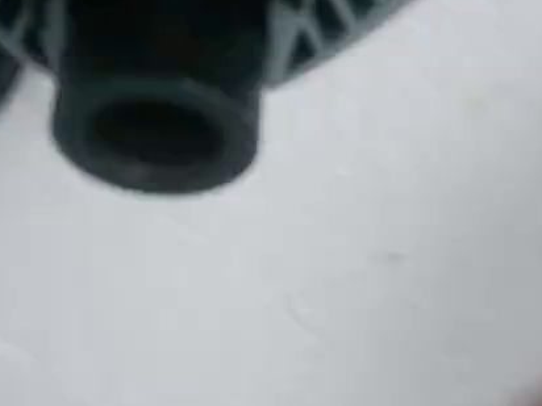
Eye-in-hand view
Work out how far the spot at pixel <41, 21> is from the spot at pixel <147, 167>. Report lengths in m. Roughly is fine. 0.03m
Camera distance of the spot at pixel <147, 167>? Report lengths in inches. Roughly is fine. 5in
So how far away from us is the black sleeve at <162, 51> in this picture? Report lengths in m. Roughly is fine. 0.10m
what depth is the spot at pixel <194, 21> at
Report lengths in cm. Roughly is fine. 10cm
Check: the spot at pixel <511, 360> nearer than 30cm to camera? Yes
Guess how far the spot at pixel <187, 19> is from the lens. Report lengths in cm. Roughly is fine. 10cm
